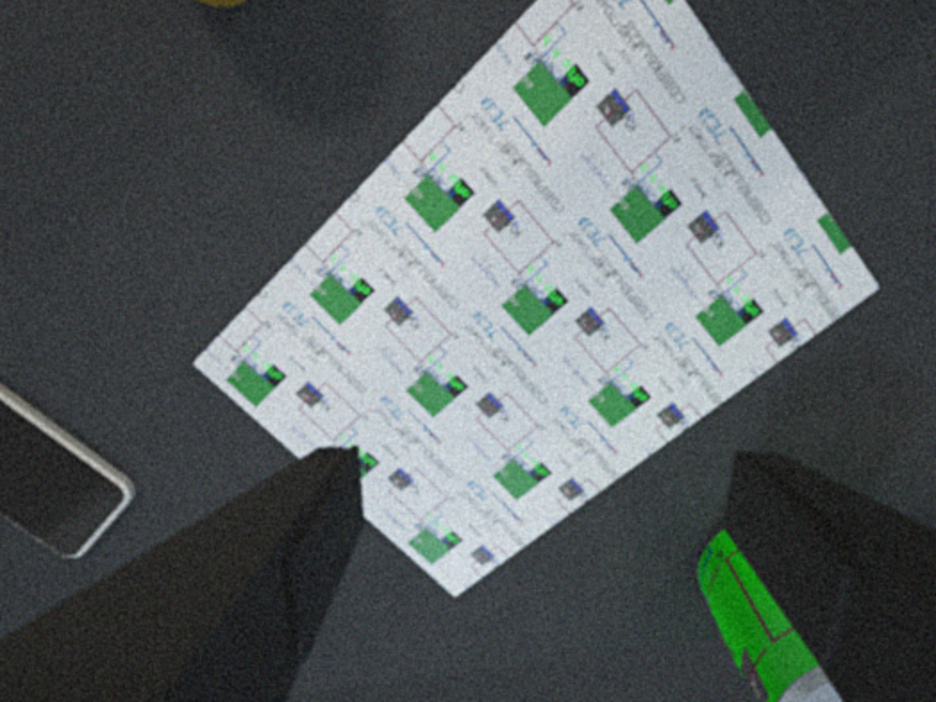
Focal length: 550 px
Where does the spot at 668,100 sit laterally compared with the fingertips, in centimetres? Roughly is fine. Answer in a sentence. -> With respect to the gripper tips, the lateral displacement of the spot at 668,100 is 7 centimetres to the right.
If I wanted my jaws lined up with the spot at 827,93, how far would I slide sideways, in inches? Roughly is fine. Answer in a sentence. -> Measured left/right from the fingertips, the spot at 827,93 sits 5 inches to the right.
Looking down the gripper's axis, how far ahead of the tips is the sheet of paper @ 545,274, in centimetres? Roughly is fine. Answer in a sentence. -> In the pointing direction, the distance still to close between the jaws and the sheet of paper @ 545,274 is 19 centimetres.
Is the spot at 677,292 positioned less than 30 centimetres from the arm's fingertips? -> Yes.
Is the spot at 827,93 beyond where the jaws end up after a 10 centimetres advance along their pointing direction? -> Yes.
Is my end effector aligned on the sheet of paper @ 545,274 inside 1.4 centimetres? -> No.
